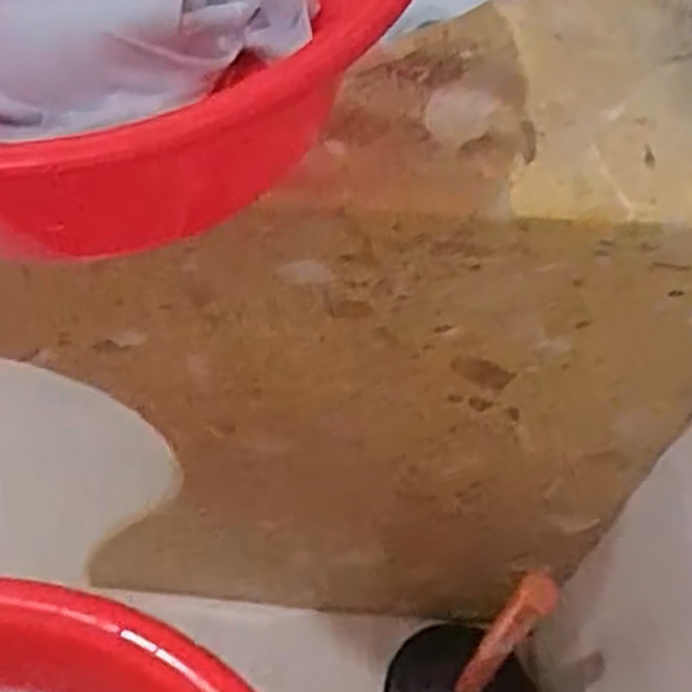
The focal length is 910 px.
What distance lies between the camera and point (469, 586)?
0.97 metres

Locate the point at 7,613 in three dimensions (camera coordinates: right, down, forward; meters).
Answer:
(-0.205, 0.160, 0.550)

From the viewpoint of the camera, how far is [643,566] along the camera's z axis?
78.1 centimetres

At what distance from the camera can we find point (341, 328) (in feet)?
1.87

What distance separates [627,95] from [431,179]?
12.5 centimetres

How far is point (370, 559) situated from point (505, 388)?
0.39 metres

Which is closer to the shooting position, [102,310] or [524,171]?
[524,171]

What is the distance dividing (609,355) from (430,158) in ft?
0.69

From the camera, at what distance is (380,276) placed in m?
0.52

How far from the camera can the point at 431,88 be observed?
46.5cm

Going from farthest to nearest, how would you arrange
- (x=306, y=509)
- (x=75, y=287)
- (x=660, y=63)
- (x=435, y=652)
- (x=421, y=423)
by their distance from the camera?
(x=435, y=652), (x=306, y=509), (x=421, y=423), (x=75, y=287), (x=660, y=63)

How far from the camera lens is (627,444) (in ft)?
2.25

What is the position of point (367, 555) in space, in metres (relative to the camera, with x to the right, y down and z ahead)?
(0.019, 0.207, 0.943)

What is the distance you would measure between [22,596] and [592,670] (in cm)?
53.0

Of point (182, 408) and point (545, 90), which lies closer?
point (545, 90)

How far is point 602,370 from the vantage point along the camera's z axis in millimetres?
599

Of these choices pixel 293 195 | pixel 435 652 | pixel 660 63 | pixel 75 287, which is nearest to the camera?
pixel 293 195

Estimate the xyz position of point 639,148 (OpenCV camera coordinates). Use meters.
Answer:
(0.141, -0.097, 0.449)

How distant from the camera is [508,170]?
1.417 ft

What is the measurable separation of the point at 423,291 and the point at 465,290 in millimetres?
23

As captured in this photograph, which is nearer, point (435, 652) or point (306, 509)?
point (306, 509)

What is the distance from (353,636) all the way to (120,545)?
312 millimetres

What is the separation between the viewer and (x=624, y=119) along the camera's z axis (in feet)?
1.51
